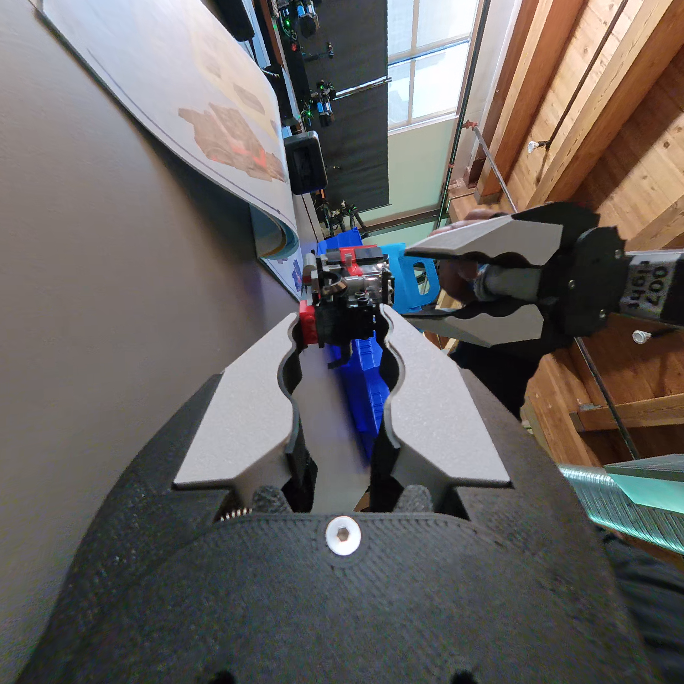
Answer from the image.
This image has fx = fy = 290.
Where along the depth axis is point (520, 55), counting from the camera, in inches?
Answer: 129.0 in
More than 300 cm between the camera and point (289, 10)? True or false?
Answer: false
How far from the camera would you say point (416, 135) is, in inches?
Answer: 160.9 in
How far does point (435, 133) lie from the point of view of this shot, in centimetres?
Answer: 410.5 cm
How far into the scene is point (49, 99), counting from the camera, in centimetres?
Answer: 7.9 cm
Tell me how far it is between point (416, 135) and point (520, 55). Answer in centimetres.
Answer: 130.9 cm
